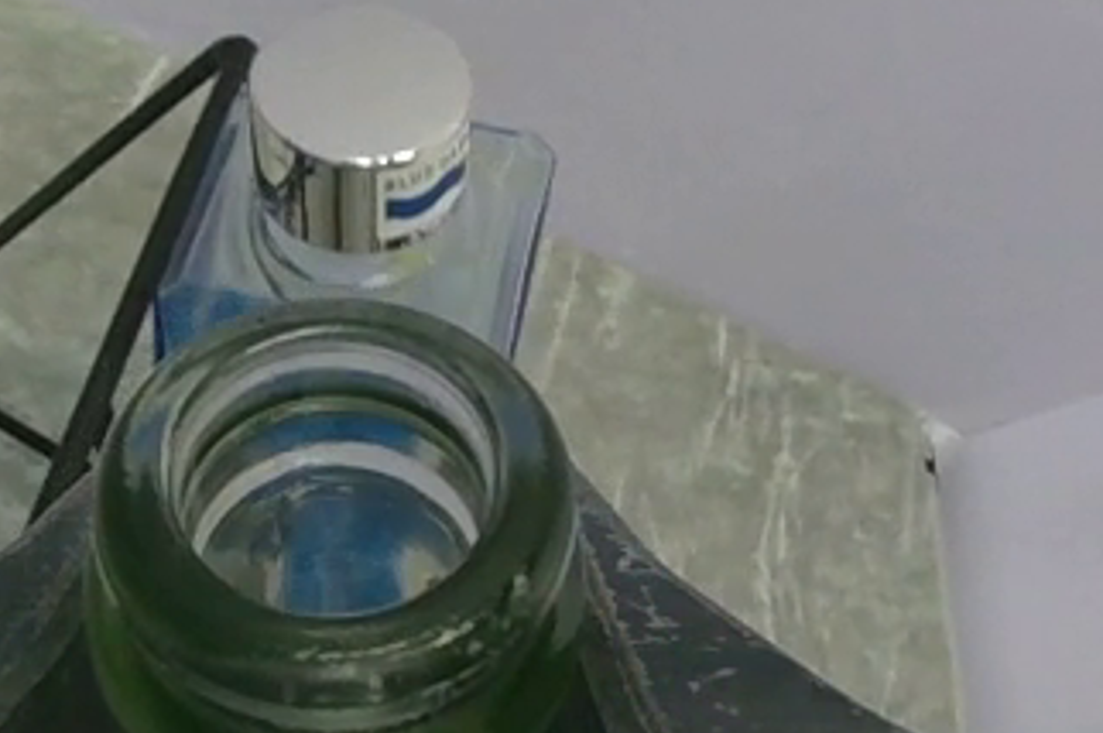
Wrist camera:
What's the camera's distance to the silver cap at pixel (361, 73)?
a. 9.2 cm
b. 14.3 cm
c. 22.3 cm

c. 22.3 cm

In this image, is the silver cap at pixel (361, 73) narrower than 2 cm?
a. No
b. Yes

a. No

